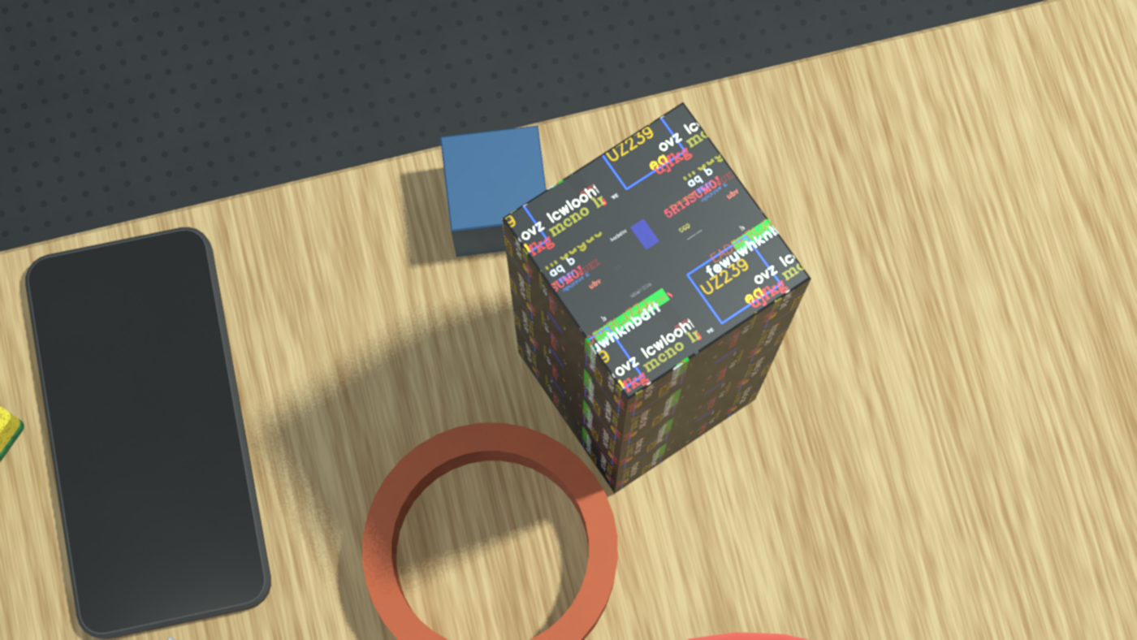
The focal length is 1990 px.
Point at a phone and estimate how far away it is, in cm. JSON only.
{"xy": [146, 434], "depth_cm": 78.8}
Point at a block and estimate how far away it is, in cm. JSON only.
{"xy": [489, 183], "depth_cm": 78.0}
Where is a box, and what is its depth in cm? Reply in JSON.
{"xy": [649, 295], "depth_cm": 61.0}
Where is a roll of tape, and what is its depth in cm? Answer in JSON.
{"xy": [475, 450], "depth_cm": 77.1}
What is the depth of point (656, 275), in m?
0.612
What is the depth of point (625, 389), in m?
0.603
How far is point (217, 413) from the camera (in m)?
0.790
